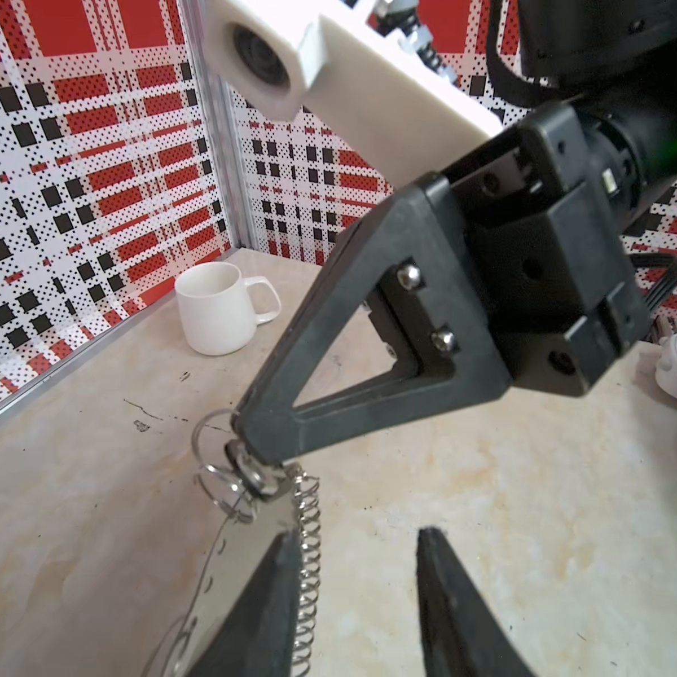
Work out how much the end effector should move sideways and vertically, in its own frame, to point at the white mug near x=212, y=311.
left 6.7 inches, then down 3.8 inches
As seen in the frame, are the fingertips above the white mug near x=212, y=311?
no
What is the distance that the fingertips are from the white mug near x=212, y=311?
16.4 inches
